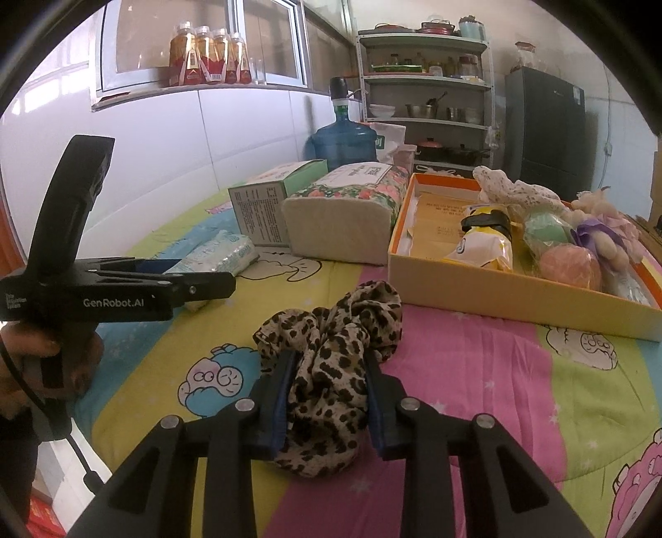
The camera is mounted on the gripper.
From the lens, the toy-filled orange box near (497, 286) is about 12.3 cm away.
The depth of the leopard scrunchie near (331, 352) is 10.2 cm.
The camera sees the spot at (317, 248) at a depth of 20.6 cm.
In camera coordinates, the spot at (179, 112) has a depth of 36.1 cm.
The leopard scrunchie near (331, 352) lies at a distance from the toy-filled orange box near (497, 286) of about 10.2 cm.
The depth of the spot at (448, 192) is 29.7 cm.
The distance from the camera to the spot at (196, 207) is 43.2 cm.
